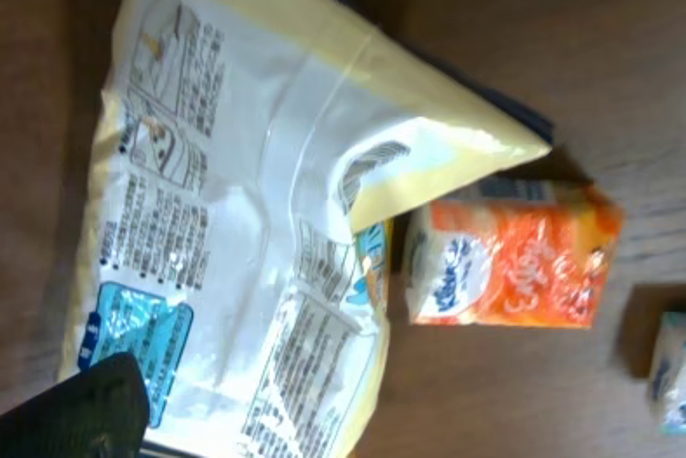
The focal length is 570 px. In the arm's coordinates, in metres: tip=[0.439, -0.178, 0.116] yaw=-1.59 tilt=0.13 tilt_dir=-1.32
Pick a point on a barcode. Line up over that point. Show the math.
Barcode: at (385, 152)
Spot straight below the gripper: (392, 186)
Offset right in the image ≈ -0.003 m
Offset up in the image ≈ 0.014 m
Image right, in the arm's axes = (cos(yaw), sin(yaw)) = (cos(-1.59), sin(-1.59)) = (-0.019, -1.000)
Image up, in the arm's axes = (-sin(yaw), cos(yaw)) = (1.000, -0.019)
Move = offset right * image right + offset up * image up = -0.003 * (-0.019, -1.000) + 0.014 * (1.000, -0.019) = (0.014, 0.003) m
Goal = tip + move = (0.439, -0.178) + (0.014, 0.003) = (0.453, -0.175) m
Length of the move = sqrt(0.014^2 + 0.003^2) = 0.014 m
Lined up already (within 0.02 m)? 0.014 < 0.02, so yes
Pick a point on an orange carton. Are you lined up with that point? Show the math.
Orange carton: at (514, 239)
Spot straight below the gripper: (392, 186)
Offset right in the image ≈ 0.044 m
Offset up in the image ≈ -0.031 m
Image right, in the arm's axes = (cos(yaw), sin(yaw)) = (cos(-1.59), sin(-1.59)) = (-0.019, -1.000)
Image up, in the arm's axes = (-sin(yaw), cos(yaw)) = (1.000, -0.019)
Move = offset right * image right + offset up * image up = 0.044 * (-0.019, -1.000) + (-0.031) * (1.000, -0.019) = (-0.032, -0.043) m
Goal = tip + move = (0.439, -0.178) + (-0.032, -0.043) = (0.407, -0.221) m
Length of the move = sqrt((-0.032)^2 + (-0.043)^2) = 0.054 m
Lined up (within 0.02 m)? 0.054 >= 0.02, so no
